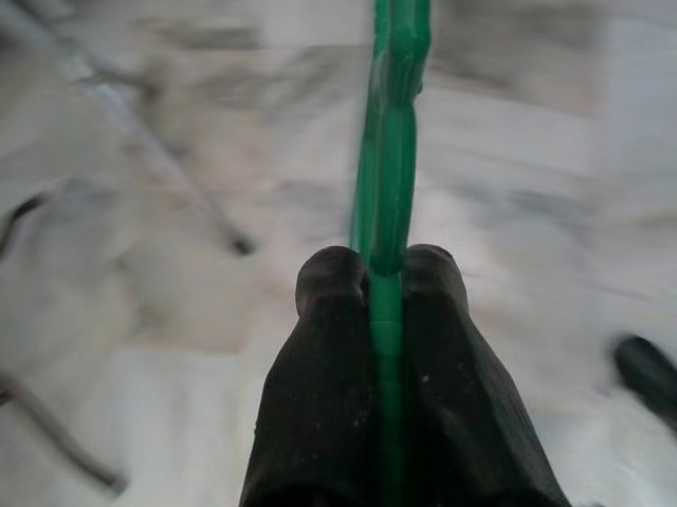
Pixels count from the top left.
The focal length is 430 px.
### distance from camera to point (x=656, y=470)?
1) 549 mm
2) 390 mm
1)

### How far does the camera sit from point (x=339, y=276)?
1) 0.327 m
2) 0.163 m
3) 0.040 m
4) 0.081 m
4)

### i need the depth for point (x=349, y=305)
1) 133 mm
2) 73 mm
2)

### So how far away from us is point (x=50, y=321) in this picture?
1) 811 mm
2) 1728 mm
1)

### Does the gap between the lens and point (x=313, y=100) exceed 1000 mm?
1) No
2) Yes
1)

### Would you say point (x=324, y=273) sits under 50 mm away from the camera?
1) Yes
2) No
2)

